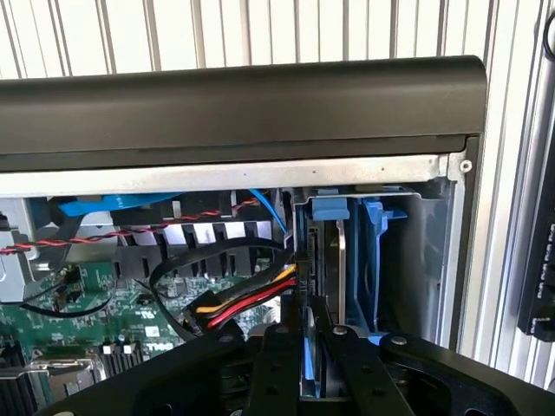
Query: Taking depth into account, what's the distance between the spot at pixel (20, 142) and the grey metal bay wall at (425, 261)?
A. 7.9 in
B. 13.4 in
Result: A.
Query: i need the depth for the grey metal bay wall at (425, 261)
A. 4.7 in
B. 7.3 in
C. 11.6 in
D. 18.3 in
Result: B.
Query: what depth is the spot at pixel (523, 372) at
A. 8.4 in
B. 14.4 in
C. 4.9 in
Result: B.
Query: Out of the spot at pixel (20, 142) and the spot at pixel (38, 387), which one is the farther away?
A. the spot at pixel (38, 387)
B. the spot at pixel (20, 142)
Result: A.
Query: Of the spot at pixel (532, 41) and the spot at pixel (459, 81), is the latter farther from the camera?
A. No
B. Yes
Result: A.
Query: what depth is the spot at pixel (441, 173) at
A. 2.5 in
B. 5.4 in
C. 1.2 in
Result: B.
Query: Guess how far the spot at pixel (146, 143) is from the lens.
A. 8.5 in
B. 21.3 in
C. 13.4 in
D. 5.4 in
Result: D.
